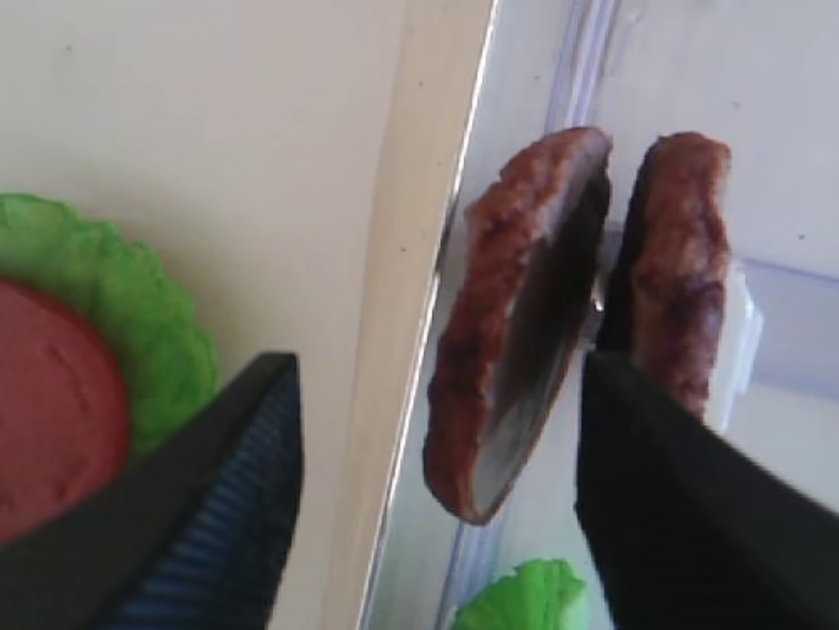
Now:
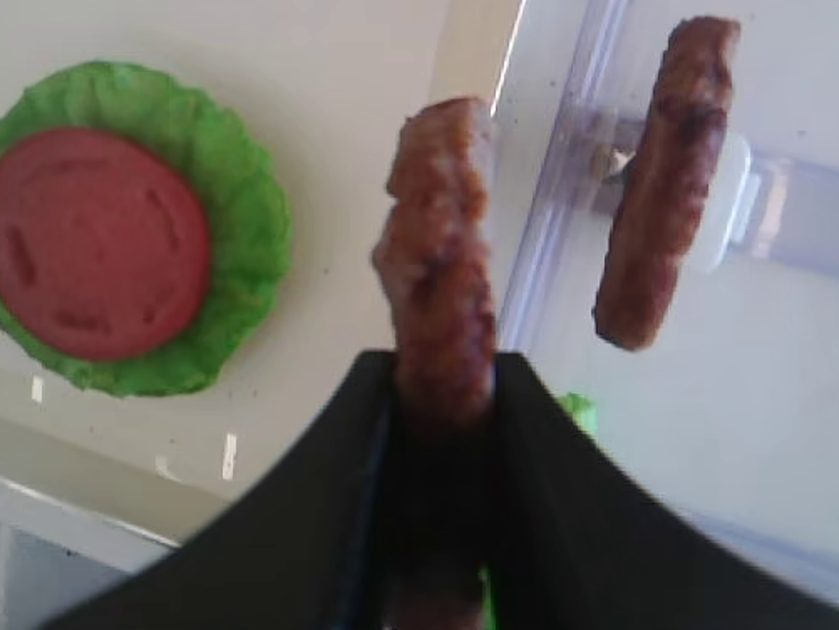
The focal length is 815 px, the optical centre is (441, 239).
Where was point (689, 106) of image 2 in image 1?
[677, 280]
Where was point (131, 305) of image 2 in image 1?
[38, 479]
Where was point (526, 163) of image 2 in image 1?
hidden
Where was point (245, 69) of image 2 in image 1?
[160, 189]
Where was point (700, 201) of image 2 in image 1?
[700, 403]
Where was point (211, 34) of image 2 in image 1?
[119, 151]
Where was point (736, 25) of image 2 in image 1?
[725, 152]
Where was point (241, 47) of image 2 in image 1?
[155, 164]
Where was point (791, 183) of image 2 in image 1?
[797, 295]
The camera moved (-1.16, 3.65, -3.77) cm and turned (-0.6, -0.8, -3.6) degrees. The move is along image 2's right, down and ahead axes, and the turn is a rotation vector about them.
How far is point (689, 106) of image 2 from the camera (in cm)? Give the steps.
Match in image 1: (677, 280)
Lens distortion: small
With the camera's turn undone = (677, 280) rotated by (0.6, 0.8, 3.6) degrees = (686, 287)
Disparity in y = 287 - 106 = 181 px
Pixels from centre = 287 - 239 = 48 px
Depth = (focal length * move down - pixels from centre * move ahead) / disparity = (815 * 3.65 - 48 * (-3.77)) / 181 = (2974.75 - (-180.96)) / 181 = 3155.71 / 181 = 17.4 cm
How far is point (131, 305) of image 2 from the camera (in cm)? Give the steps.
Match in image 1: (38, 479)
Lens distortion: small
With the camera's turn undone = (38, 479) rotated by (0.6, 0.8, 3.6) degrees = (39, 443)
Disparity in y = 443 - 305 = 138 px
Pixels from centre = 443 - 239 = 204 px
Depth = (focal length * move down - pixels from centre * move ahead) / disparity = (815 * 3.65 - 204 * (-3.77)) / 138 = (2974.75 - (-769.08)) / 138 = 3743.83 / 138 = 27.1 cm
